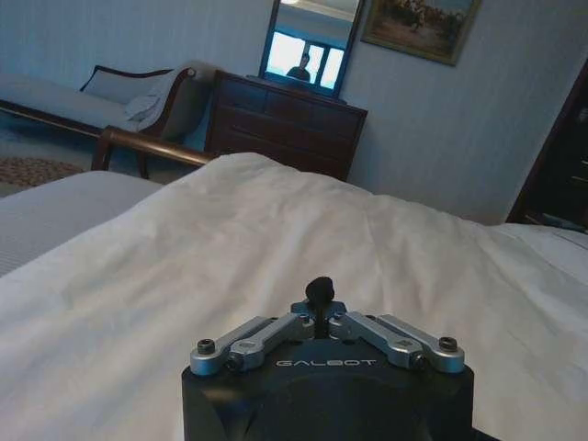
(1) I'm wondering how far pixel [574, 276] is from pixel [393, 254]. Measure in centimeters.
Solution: 59 centimeters
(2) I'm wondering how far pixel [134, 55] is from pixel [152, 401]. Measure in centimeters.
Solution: 350 centimeters
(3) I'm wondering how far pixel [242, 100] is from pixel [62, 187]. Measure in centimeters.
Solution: 184 centimeters
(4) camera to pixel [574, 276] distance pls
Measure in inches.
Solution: 38 inches
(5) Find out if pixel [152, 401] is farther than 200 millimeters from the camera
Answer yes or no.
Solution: yes
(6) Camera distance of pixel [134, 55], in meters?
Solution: 3.13 meters
